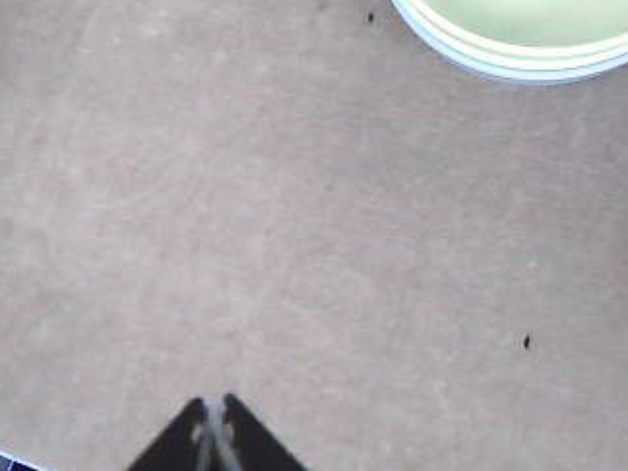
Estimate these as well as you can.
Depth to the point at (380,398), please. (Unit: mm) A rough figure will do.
391 millimetres

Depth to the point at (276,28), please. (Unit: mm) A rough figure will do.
424 millimetres

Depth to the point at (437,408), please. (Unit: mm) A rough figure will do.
387 millimetres

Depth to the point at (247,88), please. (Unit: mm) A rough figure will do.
421 millimetres

